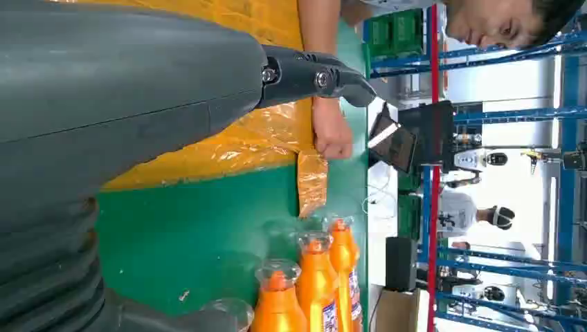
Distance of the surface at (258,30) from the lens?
0.390 metres
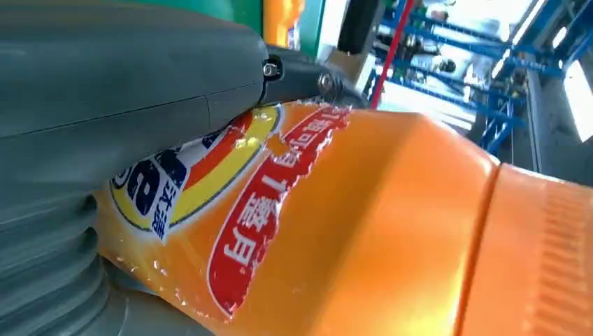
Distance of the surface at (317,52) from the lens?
0.898 metres
